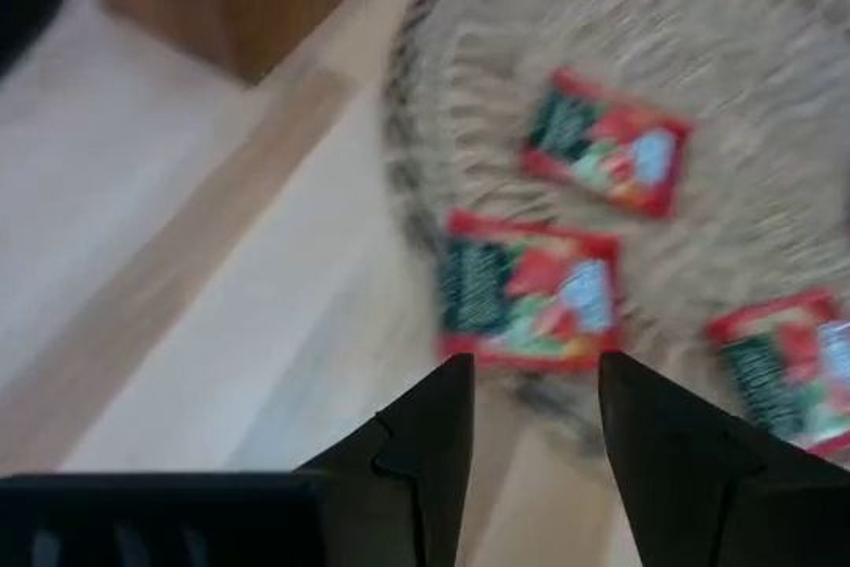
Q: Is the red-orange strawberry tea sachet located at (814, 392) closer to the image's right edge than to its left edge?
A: yes
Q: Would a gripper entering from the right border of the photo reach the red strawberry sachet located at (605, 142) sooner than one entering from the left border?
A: yes
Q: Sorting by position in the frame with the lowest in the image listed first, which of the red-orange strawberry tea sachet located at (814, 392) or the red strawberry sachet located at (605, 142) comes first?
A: the red-orange strawberry tea sachet
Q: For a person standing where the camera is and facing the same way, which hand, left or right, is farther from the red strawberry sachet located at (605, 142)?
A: left
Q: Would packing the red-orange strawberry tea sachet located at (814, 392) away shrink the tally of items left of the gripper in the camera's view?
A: no
